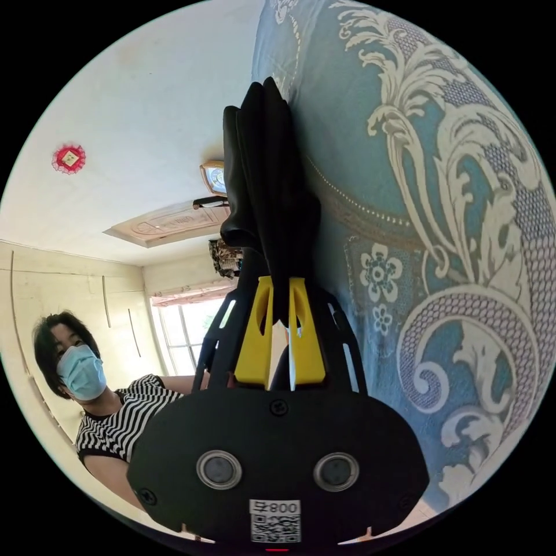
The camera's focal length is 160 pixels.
distance the point at <256, 359> to the point at <203, 155> (cm) = 110.8
depth margin the point at <161, 330> over the point at <236, 351> (cm) = 298.4
farther target (the point at <256, 359>, the point at <164, 298>) = point at <164, 298>
distance camera to the point at <387, 351> (cm) = 8.5
measured depth of the point at <223, 358> (cm) = 6.5
